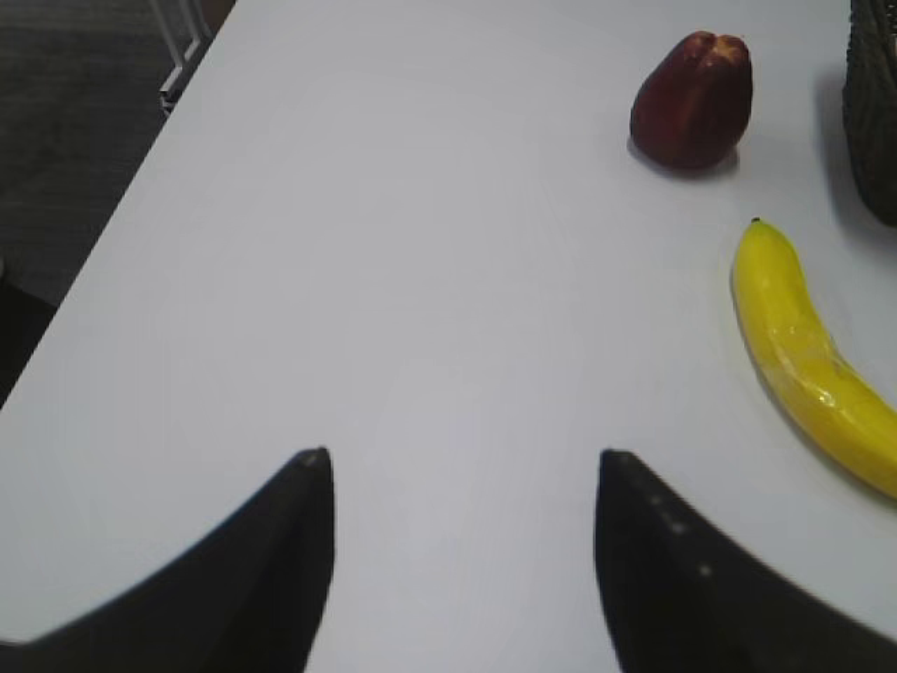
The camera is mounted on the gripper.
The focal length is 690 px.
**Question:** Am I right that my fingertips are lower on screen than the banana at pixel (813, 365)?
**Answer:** yes

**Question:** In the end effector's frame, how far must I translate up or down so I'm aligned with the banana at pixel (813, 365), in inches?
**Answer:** down: 2.5

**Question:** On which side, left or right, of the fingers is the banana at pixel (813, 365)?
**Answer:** right

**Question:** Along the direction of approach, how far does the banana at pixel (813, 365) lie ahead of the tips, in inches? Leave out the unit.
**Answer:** 7.9

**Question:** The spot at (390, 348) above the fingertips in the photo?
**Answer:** yes

